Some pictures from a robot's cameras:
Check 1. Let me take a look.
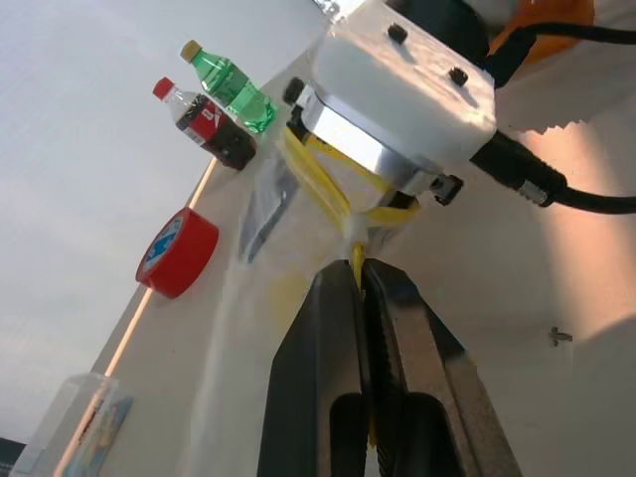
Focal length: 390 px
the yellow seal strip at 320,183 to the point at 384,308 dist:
6.1 centimeters
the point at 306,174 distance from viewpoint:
12.6 centimeters
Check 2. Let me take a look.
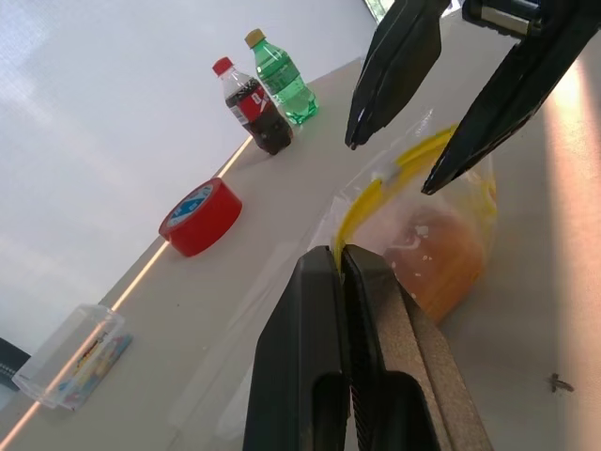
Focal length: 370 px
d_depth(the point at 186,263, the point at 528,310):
30.6 centimeters
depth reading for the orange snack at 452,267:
16.0 centimeters
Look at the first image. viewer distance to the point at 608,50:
18.8 centimeters
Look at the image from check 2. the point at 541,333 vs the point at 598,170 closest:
The point at 541,333
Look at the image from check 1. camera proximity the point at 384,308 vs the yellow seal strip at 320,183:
The point at 384,308
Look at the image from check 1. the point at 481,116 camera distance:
9.4 centimeters
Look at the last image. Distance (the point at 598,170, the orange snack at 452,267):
10.5 centimeters
